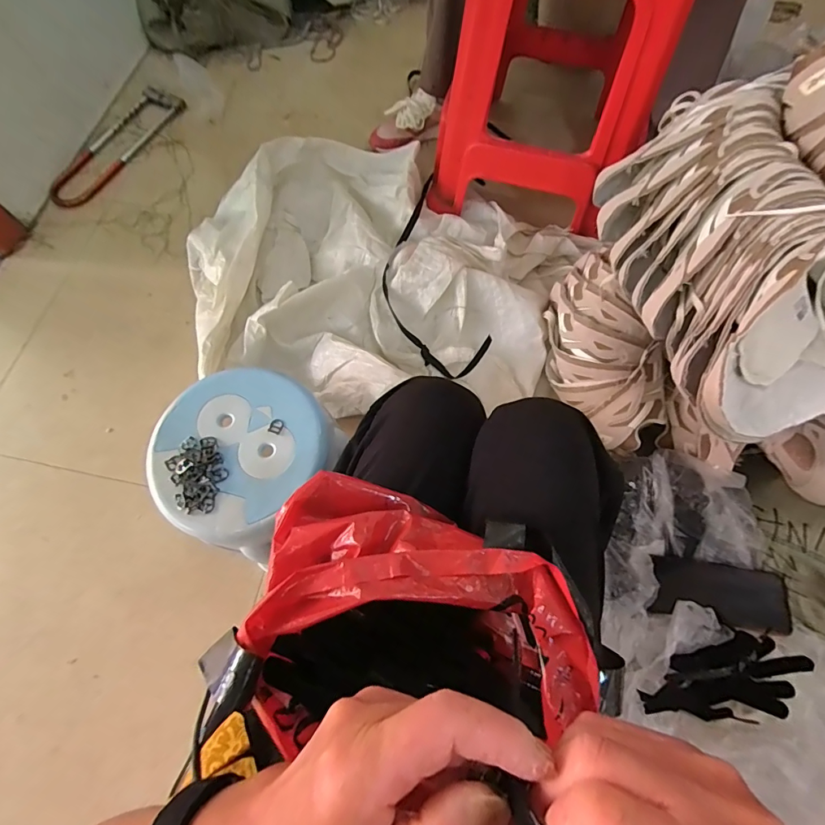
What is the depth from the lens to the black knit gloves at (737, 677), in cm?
50.2
